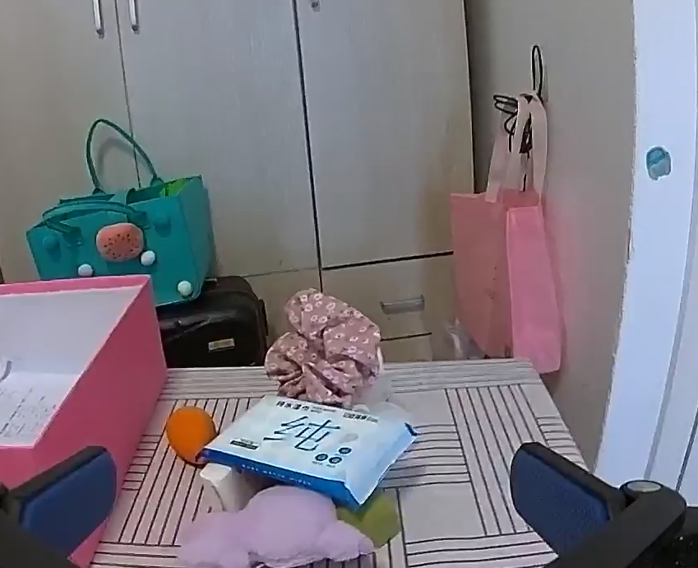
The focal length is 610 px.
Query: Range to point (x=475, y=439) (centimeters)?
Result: Approximately 48.8 centimeters
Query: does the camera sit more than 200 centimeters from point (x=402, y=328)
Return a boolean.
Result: False
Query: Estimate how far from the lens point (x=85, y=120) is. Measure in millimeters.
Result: Approximately 1127 millimeters
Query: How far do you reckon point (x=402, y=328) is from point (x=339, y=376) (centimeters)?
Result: Approximately 97.5 centimeters
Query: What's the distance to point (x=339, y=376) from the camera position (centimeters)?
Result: Approximately 43.8 centimeters
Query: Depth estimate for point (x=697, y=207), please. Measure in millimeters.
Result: Approximately 649 millimeters
